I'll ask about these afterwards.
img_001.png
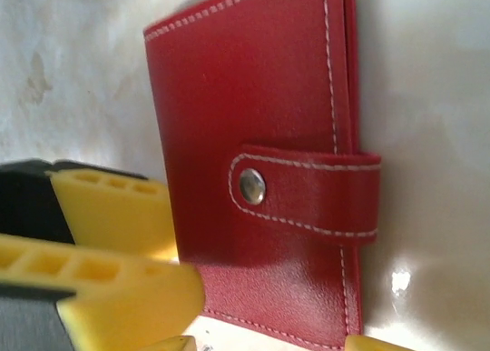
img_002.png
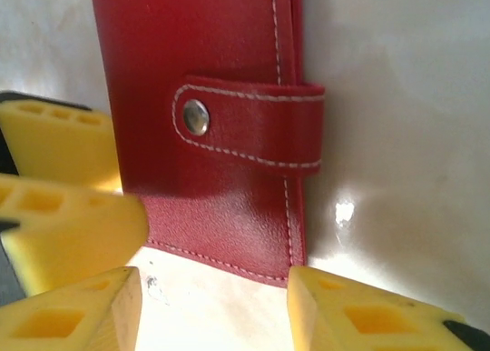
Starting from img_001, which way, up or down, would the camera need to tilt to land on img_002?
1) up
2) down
2)
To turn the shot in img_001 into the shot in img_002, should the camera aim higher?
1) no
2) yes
1)
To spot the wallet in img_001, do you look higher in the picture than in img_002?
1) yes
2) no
2)
